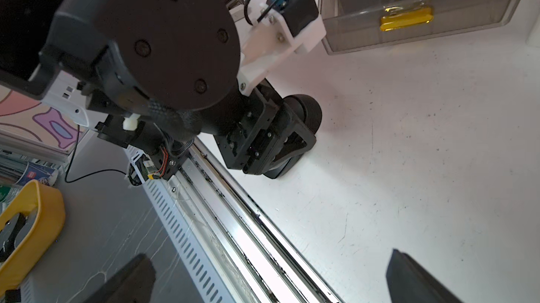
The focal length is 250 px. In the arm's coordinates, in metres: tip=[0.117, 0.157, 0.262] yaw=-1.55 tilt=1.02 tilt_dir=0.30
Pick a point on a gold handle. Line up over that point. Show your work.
Gold handle: at (416, 17)
Going straight down, the gripper lands at: (365, 271)
Error right in the image ≈ 0.105 m
Error up in the image ≈ 0.225 m
Image right, in the arm's axes = (cos(yaw), sin(yaw)) = (cos(-1.55), sin(-1.55)) = (0.021, -1.000)
Image up, in the arm's axes = (-sin(yaw), cos(yaw)) = (1.000, 0.021)
Move = error right * image right + error up * image up = 0.105 * (0.021, -1.000) + 0.225 * (1.000, 0.021) = (0.227, -0.100) m
Goal = tip + move = (0.117, 0.157) + (0.227, -0.100) = (0.344, 0.057) m
Length of the move = sqrt(0.227^2 + (-0.100)^2) = 0.248 m
Lined up before the move (within 0.02 m)? 0.248 >= 0.02, so no
